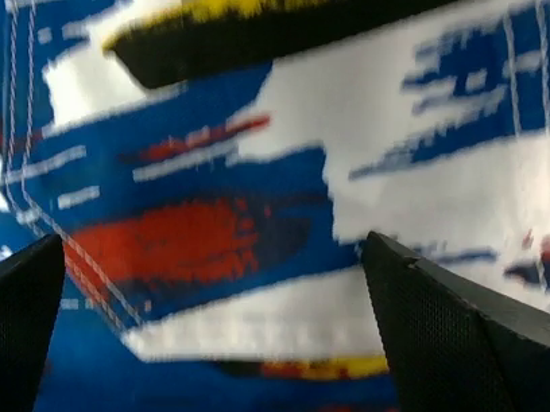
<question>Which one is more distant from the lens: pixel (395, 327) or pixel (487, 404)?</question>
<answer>Pixel (395, 327) sits farther back.</answer>
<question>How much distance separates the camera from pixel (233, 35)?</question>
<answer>Around 5.5 inches.</answer>
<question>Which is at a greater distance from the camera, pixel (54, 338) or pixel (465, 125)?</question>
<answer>Pixel (54, 338) is further.</answer>
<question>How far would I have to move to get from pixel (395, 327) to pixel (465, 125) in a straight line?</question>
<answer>roughly 2.2 inches</answer>
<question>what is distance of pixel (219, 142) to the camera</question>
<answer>It's 5.9 inches away.</answer>
